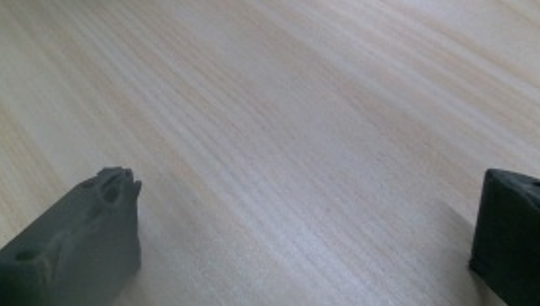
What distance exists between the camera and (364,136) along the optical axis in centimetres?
12.0

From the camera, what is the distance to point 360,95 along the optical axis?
0.419ft

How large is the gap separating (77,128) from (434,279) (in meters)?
0.103

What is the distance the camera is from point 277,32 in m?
0.141

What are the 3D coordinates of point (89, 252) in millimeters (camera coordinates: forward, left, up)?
(70, 30, -16)

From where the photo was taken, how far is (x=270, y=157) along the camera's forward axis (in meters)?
0.117

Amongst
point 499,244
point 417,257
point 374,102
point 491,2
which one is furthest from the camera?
point 491,2

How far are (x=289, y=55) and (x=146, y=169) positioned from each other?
0.186 ft

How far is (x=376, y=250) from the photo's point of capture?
0.340 ft

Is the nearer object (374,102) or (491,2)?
(374,102)

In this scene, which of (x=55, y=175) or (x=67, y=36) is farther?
(x=67, y=36)

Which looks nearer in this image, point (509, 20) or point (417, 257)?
point (417, 257)

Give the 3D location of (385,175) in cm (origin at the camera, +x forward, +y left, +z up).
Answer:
(11.4, -3.1, -0.6)

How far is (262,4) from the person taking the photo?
0.147 m

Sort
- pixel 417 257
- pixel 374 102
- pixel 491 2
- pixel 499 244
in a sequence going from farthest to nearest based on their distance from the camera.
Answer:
1. pixel 491 2
2. pixel 374 102
3. pixel 417 257
4. pixel 499 244

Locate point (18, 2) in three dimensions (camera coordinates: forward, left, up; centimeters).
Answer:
(14.8, 8.7, 5.2)

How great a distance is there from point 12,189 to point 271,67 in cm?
8.0

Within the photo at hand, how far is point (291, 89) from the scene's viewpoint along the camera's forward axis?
12.9cm

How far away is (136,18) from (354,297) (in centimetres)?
11.2

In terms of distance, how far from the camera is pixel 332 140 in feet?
0.393

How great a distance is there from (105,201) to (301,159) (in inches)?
2.17

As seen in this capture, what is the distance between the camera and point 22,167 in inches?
4.54

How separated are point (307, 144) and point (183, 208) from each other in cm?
3.8
